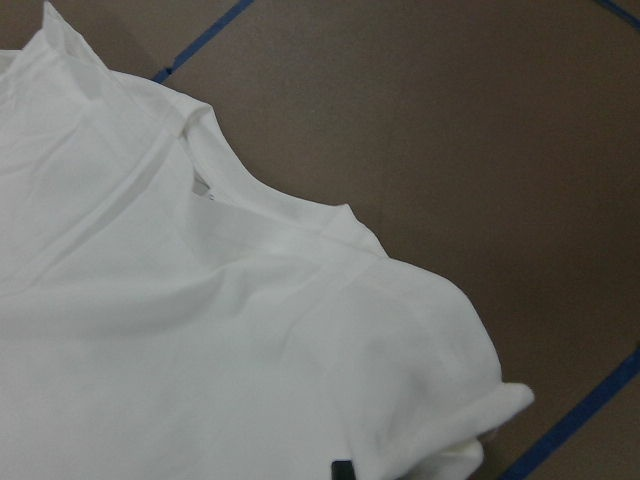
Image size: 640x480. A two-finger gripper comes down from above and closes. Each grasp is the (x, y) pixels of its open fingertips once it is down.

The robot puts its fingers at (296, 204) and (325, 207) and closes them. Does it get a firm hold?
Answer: No

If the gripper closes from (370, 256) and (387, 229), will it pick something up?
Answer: Yes

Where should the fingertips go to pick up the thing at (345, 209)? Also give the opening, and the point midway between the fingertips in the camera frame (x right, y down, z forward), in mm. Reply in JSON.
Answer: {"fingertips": [[304, 219], [317, 192]], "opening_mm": 22, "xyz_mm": [-8, -23, 332]}

